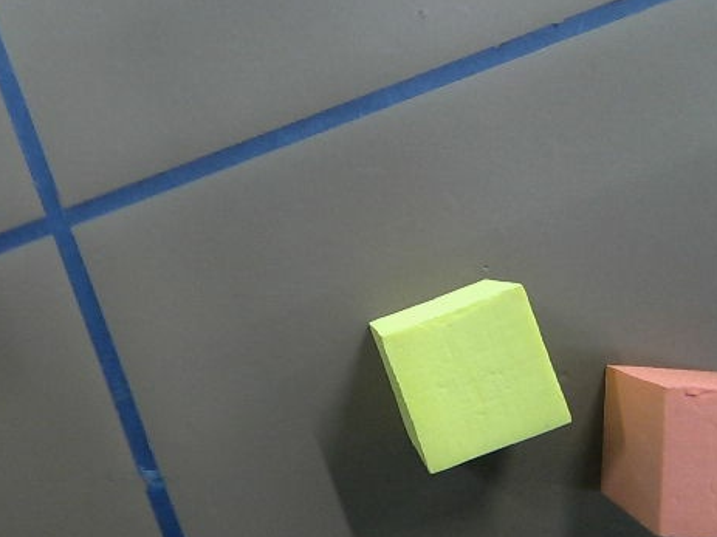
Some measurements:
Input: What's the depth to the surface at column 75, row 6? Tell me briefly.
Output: Roughly 34.5 centimeters from the viewpoint.
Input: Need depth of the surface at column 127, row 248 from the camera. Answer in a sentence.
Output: That's 34.9 centimeters.
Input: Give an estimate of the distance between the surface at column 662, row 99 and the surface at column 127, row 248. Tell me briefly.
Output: approx 27.4 centimeters
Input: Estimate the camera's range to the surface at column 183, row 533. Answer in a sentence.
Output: It's about 35.3 centimeters away.
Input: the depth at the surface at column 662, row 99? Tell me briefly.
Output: 36.5 centimeters.
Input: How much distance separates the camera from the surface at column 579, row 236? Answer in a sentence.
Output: The depth is 36.4 centimeters.
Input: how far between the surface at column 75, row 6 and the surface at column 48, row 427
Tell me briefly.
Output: ~20.9 centimeters
